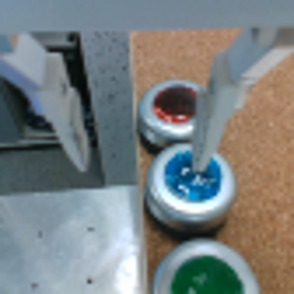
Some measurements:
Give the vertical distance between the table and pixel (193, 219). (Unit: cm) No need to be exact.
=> 3
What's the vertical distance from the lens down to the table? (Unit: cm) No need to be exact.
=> 27
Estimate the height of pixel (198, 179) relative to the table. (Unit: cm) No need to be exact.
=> 4
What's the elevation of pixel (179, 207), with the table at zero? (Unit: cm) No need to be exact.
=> 4
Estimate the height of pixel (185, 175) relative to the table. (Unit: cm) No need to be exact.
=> 4
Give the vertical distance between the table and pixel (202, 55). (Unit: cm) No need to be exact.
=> 0
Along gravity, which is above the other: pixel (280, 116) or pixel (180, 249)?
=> pixel (180, 249)
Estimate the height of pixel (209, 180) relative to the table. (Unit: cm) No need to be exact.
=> 4
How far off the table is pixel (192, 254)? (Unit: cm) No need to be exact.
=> 3
